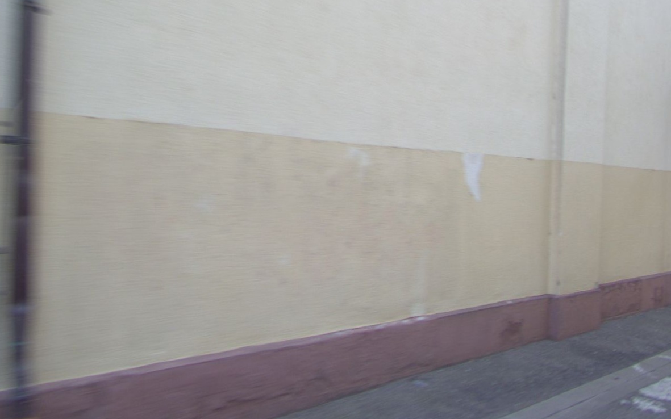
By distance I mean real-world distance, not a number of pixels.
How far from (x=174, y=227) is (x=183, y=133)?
1.73 feet

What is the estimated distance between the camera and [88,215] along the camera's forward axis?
2763mm

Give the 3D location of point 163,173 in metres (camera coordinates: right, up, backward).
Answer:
(-0.96, 0.19, -3.06)

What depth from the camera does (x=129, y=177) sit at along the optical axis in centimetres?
293

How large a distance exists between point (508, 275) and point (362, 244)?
1.95 m

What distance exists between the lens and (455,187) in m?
4.92

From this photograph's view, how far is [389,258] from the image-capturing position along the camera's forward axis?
438cm

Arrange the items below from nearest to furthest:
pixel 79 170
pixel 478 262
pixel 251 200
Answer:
pixel 79 170 → pixel 251 200 → pixel 478 262

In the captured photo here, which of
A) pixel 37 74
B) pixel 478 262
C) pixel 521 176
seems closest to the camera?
pixel 37 74

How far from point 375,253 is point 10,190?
2600 mm

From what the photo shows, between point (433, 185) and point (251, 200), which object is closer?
point (251, 200)

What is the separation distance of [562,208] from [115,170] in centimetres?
465

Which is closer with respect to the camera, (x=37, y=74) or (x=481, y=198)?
(x=37, y=74)

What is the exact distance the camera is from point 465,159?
4971mm

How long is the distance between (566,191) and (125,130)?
460cm

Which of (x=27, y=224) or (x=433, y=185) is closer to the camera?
(x=27, y=224)

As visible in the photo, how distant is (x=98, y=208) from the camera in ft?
9.19

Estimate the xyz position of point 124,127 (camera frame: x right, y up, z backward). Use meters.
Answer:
(-1.14, 0.43, -2.90)

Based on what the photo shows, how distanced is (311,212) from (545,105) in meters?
3.17

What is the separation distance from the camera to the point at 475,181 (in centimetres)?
514

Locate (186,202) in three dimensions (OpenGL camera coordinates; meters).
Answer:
(-0.86, 0.04, -3.17)

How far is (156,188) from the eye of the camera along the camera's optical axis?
9.98 feet

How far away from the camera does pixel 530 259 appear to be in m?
5.79
